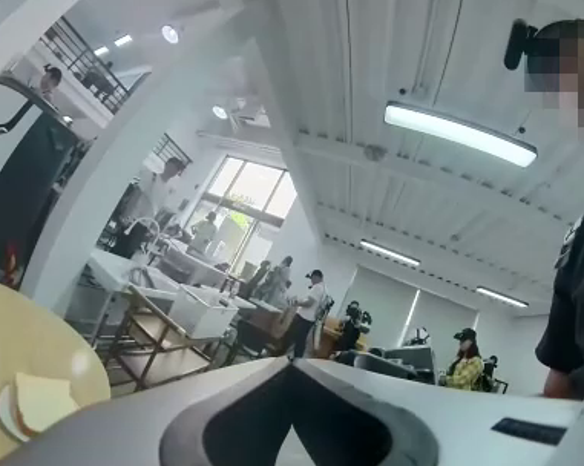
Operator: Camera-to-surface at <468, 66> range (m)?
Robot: 1.14
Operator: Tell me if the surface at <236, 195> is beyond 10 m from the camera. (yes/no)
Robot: no
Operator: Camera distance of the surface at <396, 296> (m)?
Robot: 3.93
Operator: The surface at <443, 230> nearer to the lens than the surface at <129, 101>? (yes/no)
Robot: no
